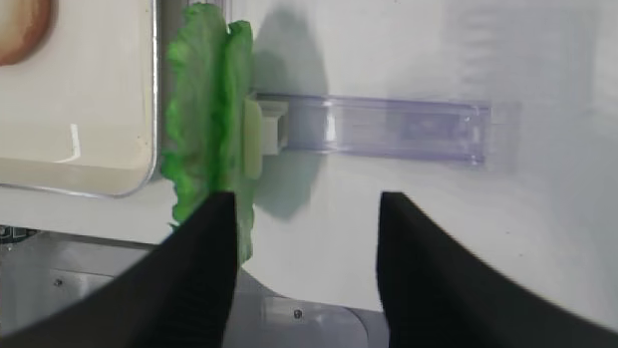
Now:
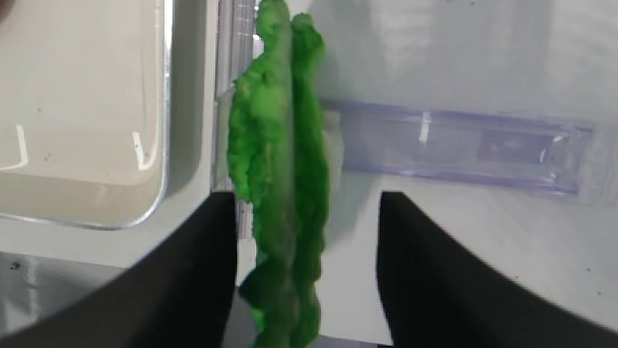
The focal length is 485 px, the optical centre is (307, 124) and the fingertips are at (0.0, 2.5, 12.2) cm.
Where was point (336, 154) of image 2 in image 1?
[270, 132]
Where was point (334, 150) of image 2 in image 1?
[267, 128]
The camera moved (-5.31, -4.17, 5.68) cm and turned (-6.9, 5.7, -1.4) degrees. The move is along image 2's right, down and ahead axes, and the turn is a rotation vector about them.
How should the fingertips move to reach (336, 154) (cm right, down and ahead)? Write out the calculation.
In image 1: (270, 132)
Lens distortion: small
Without the rotation = (270, 132) rotated by (6.9, -5.7, 1.4) degrees = (221, 72)
Shift in x = 221 - 336 = -115 px
Pixels from centre = 221 - 307 = -86 px
Depth = (focal length · move right - pixels from centre · move ahead) / shift = (485 · (-5.31) - (-86) · 5.68) / (-115) = (-2575.35 - (-488.48)) / (-115) = -2086.87 / (-115) = 18.1 cm
Right of the camera = (x - centre x) · depth / focal length = (336 - 307) · 18.1 / 485 = 1.1 cm
Down from the camera = (y - centre y) · depth / focal length = (154 - 124) · 18.1 / 485 = 1.1 cm
Offset = (right, down, depth) - fingertips = (1.1, 1.1, 18.1) - (0.0, 2.5, 12.2) = (1.1, -1.4, 5.9) cm
Between the fingers? no
